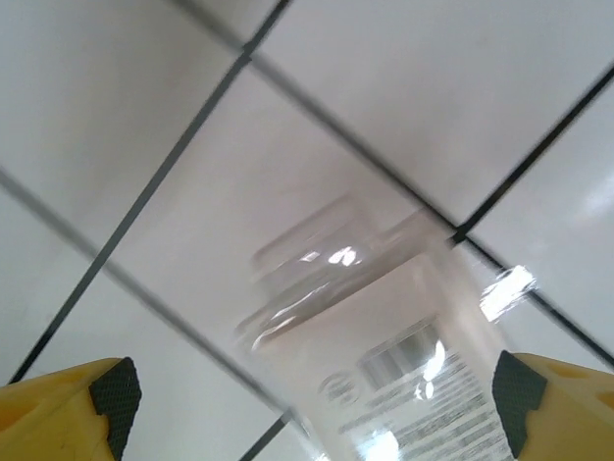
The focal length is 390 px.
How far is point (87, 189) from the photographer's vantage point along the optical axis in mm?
153

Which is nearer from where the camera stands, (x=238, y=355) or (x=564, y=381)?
(x=564, y=381)

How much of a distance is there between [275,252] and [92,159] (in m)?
0.080

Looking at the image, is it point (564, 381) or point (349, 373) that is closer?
point (564, 381)

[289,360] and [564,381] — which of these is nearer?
[564,381]

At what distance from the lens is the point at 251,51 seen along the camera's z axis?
138 millimetres

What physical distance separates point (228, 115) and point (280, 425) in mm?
126

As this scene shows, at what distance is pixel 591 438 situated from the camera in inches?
2.45

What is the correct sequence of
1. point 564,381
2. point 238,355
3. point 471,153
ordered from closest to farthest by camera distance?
point 564,381 < point 471,153 < point 238,355

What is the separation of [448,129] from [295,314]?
0.088 meters

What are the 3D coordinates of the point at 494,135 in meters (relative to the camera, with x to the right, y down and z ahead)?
(0.065, -0.033, 0.133)

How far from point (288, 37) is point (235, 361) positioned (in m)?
0.125

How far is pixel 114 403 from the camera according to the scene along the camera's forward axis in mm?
84

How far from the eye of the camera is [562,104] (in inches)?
5.08

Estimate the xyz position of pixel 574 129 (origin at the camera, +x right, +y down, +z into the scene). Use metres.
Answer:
(0.090, -0.034, 0.130)

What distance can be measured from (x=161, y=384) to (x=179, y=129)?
0.106m

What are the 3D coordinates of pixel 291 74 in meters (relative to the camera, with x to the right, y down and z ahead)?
(-0.005, -0.055, 0.137)

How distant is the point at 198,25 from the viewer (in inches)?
5.44

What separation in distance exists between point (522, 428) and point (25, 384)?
0.103 meters

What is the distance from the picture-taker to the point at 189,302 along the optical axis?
156 millimetres

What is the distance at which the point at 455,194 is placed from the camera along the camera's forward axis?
0.452 feet

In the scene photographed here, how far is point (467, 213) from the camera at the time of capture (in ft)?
0.454

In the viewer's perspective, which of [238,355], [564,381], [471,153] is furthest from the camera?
[238,355]
